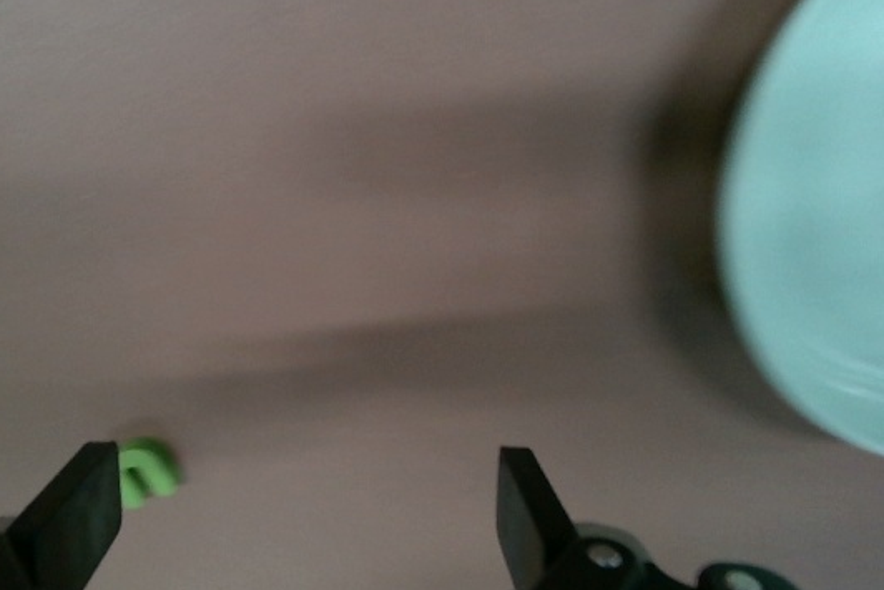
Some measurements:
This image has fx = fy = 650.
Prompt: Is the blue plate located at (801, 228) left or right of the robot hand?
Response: Right

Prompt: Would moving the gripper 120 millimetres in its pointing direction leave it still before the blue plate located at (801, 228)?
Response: No

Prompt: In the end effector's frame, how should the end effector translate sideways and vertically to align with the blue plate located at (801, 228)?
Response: 158 millimetres to the right, 54 millimetres up

